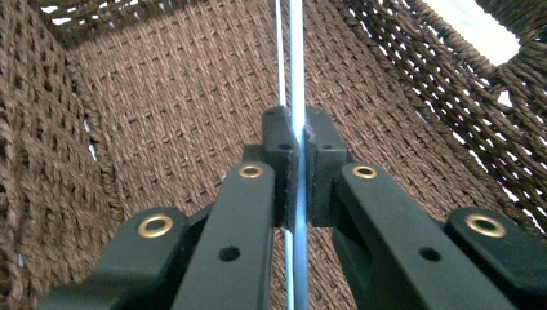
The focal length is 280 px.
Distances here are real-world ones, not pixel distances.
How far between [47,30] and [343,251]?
26.2 centimetres

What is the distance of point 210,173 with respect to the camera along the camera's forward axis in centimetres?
20.1

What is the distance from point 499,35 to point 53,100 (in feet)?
1.279

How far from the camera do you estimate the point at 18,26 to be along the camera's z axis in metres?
0.166

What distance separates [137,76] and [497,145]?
27.5 cm

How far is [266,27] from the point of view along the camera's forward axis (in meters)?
0.257

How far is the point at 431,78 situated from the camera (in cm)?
21.6

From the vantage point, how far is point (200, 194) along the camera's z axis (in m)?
0.194

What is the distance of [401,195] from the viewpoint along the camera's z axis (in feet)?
0.232

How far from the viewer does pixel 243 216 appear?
0.209 feet

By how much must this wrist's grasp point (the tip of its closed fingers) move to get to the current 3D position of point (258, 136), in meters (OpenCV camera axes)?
(-0.016, -0.010, 0.107)

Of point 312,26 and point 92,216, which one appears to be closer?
point 92,216

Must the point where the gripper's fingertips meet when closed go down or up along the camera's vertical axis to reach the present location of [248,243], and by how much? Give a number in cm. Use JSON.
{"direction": "down", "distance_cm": 2.2}

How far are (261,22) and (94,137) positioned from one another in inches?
6.74

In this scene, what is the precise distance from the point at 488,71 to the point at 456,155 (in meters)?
0.068

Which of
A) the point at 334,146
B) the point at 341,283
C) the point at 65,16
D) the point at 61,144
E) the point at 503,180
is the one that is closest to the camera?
the point at 334,146

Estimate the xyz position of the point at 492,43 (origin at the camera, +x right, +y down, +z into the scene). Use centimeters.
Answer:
(21.9, -11.2, 27.8)

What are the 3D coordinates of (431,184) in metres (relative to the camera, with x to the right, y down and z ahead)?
(0.119, 0.022, 0.209)

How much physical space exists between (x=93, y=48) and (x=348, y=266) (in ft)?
0.863

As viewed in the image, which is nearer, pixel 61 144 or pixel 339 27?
pixel 61 144

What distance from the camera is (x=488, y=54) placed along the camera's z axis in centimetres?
27.2

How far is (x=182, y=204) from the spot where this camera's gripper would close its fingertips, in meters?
0.112

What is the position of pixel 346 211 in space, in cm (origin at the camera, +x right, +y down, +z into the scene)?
(2.1, 1.6, 8.2)

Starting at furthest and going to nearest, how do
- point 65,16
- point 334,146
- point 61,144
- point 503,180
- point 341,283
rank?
point 65,16 → point 503,180 → point 341,283 → point 61,144 → point 334,146

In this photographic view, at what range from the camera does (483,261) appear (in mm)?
55

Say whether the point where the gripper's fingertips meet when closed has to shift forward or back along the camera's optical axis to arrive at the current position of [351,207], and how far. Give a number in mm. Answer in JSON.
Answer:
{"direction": "back", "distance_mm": 34}

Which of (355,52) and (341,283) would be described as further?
(355,52)
